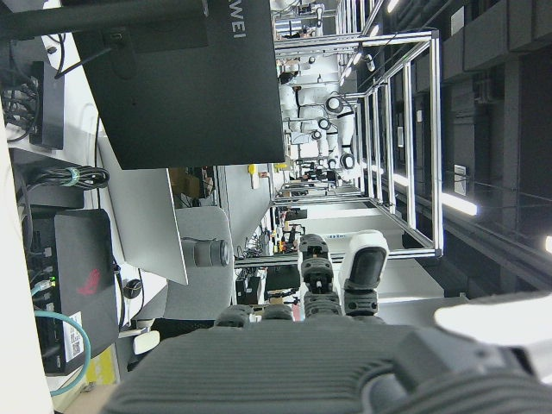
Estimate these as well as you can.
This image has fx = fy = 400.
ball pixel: Not in view
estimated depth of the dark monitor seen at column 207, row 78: 63.5 centimeters
